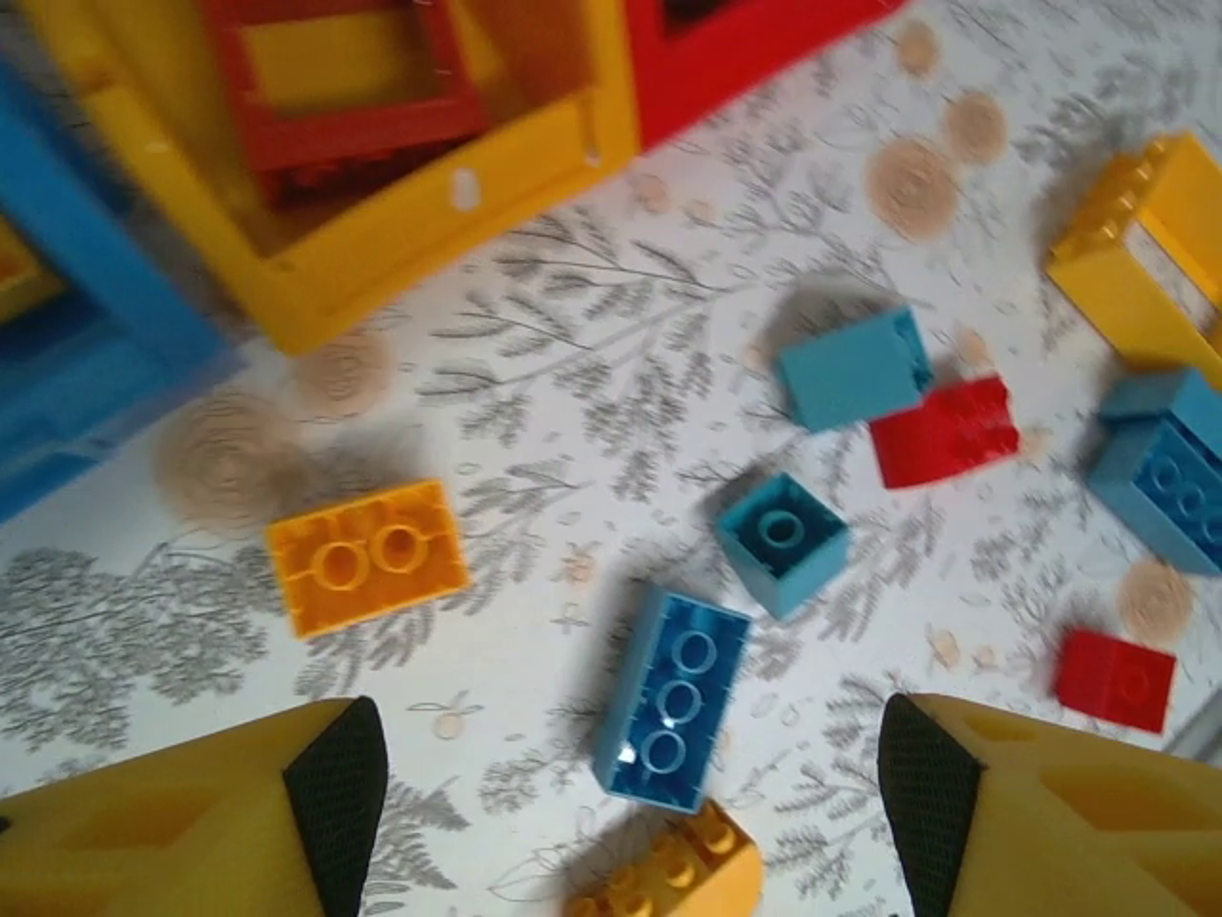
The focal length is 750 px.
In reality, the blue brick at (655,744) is thirty-four millimetres wide.
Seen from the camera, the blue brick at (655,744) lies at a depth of two hundred thirty-three millimetres.
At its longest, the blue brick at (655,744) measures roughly sixty-three millimetres.
